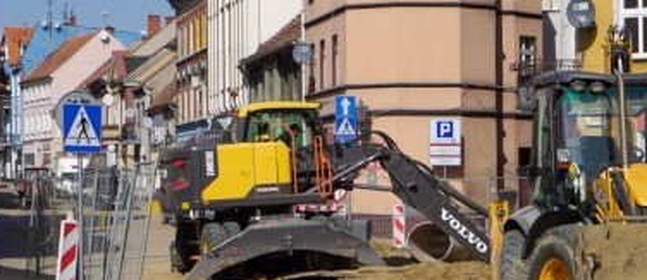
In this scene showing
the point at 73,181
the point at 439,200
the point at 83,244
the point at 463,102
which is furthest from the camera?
the point at 463,102

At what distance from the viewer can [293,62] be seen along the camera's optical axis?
5197cm

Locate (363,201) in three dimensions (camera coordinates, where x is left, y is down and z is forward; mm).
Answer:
(-1063, 1627, 41789)

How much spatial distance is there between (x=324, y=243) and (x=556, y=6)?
21196 millimetres

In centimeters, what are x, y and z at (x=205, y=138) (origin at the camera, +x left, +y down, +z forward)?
(224, -3, 3040)

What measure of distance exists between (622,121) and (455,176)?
1042 inches

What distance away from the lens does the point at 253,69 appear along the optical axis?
194 ft

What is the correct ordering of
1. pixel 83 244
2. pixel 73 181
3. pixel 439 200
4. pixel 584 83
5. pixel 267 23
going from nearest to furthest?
pixel 584 83
pixel 83 244
pixel 439 200
pixel 73 181
pixel 267 23

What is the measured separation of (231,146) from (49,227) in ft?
18.0

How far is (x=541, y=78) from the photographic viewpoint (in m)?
15.5

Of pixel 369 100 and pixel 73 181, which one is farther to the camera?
pixel 369 100

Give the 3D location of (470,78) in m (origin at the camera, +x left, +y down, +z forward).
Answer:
(-3.85, -1.62, 41.62)

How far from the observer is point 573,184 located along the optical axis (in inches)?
581

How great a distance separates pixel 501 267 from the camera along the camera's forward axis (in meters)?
15.3

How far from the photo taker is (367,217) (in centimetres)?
4041

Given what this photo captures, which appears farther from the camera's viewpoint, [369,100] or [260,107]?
[369,100]

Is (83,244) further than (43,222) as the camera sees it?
No

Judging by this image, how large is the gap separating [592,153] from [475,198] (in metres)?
24.5

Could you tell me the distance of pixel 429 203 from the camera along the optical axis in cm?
2321

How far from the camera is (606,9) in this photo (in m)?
31.2

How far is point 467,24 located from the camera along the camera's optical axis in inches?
1636

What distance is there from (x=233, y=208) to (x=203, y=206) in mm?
472

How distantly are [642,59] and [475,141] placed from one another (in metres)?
11.0
